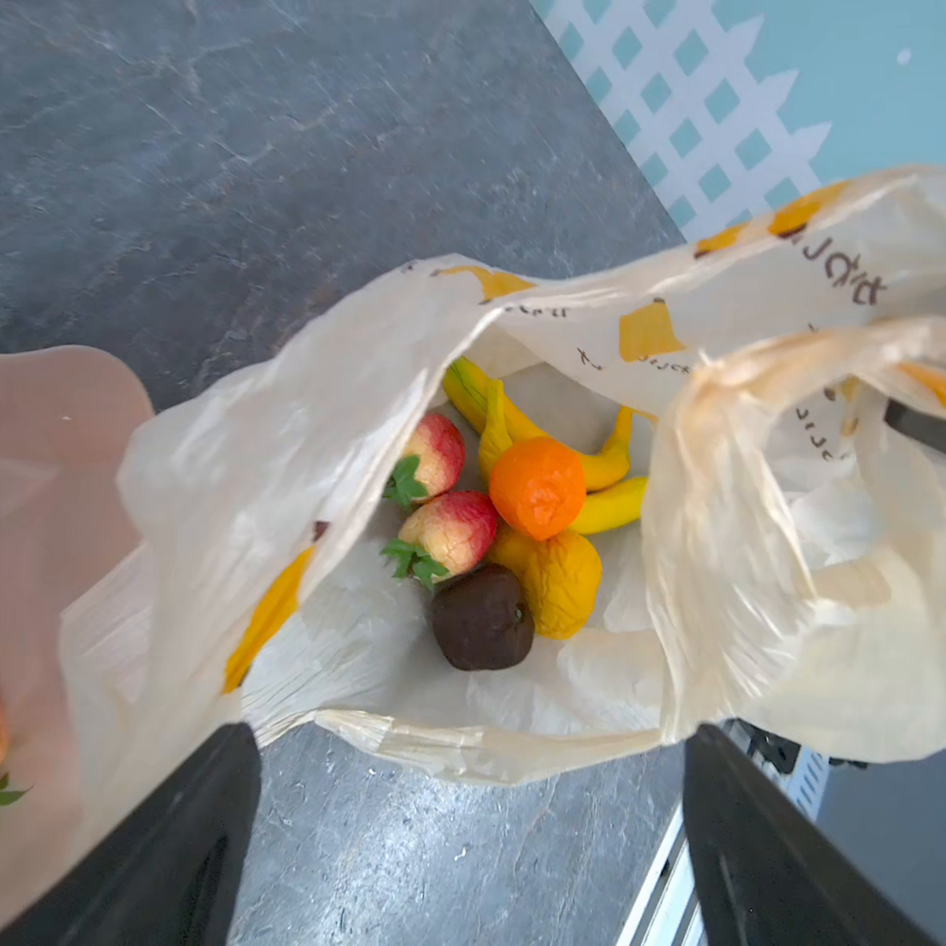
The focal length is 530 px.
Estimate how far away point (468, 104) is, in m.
0.508
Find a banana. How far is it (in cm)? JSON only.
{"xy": [610, 507], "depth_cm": 40.0}
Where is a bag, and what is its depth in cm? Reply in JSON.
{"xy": [921, 638], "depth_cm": 14.2}
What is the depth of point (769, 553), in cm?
12.8
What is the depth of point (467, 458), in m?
0.384
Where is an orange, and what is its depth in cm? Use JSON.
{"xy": [537, 484], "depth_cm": 32.1}
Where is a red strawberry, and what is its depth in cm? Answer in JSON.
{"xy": [448, 534], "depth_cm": 30.4}
